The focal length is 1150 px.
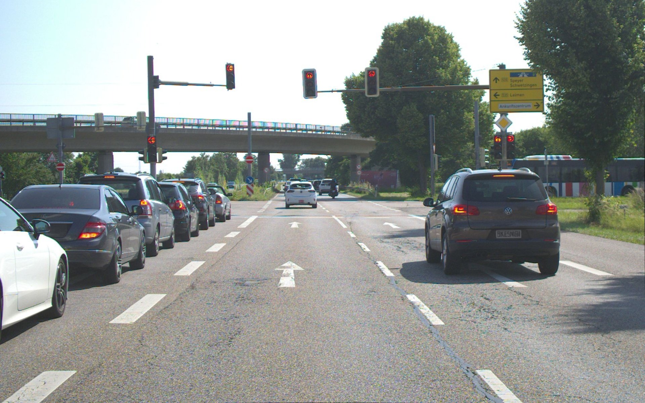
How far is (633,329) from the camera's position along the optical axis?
460 inches

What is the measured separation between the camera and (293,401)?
789 centimetres

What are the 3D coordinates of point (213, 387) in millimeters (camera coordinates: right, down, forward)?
(-773, 1362, 8299)

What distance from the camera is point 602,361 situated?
9.70 metres

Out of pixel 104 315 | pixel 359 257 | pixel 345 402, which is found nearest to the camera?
pixel 345 402

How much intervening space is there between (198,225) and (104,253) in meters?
12.3

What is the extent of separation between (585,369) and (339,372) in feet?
6.51

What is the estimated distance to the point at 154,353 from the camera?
9.97 m

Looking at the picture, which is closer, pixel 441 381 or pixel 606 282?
pixel 441 381

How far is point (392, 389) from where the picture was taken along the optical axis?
27.2 feet

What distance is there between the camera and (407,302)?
14.0 metres

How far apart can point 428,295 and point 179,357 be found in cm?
593

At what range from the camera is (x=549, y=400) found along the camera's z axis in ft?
25.7

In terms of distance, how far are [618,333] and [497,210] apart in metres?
5.85

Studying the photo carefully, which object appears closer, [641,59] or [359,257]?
[359,257]

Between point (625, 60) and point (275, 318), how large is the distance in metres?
28.9

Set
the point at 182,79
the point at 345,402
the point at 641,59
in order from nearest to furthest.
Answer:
1. the point at 345,402
2. the point at 641,59
3. the point at 182,79

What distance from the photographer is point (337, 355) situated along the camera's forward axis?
9.80 meters

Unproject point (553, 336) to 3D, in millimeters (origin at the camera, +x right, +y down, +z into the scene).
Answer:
(2257, 1333, 11139)

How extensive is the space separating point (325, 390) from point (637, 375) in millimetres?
2609

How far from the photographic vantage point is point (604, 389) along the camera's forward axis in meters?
8.39

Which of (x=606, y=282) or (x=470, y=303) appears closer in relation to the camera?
(x=470, y=303)

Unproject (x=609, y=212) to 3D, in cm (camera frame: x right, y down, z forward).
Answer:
(995, 53, 3964)
